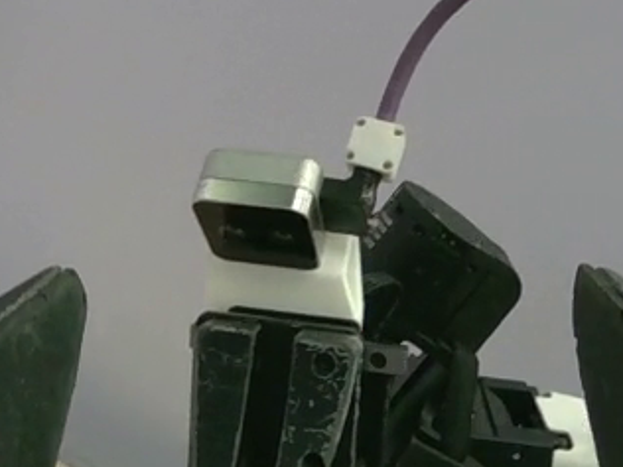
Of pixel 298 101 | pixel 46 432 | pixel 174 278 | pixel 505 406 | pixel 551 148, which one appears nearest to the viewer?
pixel 46 432

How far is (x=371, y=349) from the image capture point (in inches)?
11.94

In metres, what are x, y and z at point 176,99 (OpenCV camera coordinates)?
(-0.129, -0.129, 0.814)

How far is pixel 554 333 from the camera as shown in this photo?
0.738 m

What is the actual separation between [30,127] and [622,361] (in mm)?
828

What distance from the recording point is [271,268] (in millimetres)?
307

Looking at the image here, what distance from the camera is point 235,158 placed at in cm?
29.2

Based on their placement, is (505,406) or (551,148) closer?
(505,406)

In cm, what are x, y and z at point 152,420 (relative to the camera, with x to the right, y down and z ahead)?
(-16.1, 18.9, 88.2)

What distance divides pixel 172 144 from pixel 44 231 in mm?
175

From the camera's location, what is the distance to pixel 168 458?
2.897 feet

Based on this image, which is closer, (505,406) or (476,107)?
(505,406)

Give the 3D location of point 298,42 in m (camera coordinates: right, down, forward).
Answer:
(-0.012, -0.174, 0.767)

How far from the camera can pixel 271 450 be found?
0.937 ft

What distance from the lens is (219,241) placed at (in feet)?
0.990

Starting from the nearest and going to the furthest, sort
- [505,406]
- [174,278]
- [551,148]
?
[505,406], [551,148], [174,278]

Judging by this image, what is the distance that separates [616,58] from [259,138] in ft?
1.057

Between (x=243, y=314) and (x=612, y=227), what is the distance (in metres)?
0.490

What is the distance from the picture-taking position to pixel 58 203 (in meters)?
0.874

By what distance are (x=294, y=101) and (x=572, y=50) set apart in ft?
0.815

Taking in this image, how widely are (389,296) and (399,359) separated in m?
0.069

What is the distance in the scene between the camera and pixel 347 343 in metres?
0.288

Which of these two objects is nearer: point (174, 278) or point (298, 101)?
point (298, 101)
